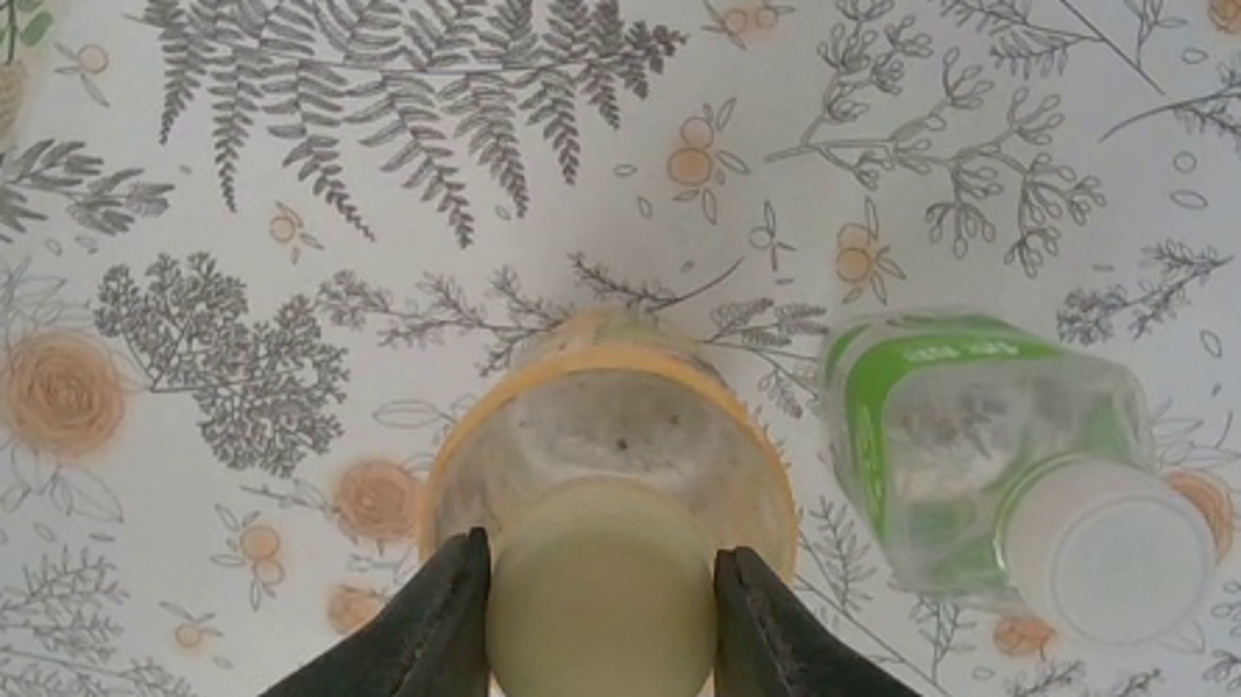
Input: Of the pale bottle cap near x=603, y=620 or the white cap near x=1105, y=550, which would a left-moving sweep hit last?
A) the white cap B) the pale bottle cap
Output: B
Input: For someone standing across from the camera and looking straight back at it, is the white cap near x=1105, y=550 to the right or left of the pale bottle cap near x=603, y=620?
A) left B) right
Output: A
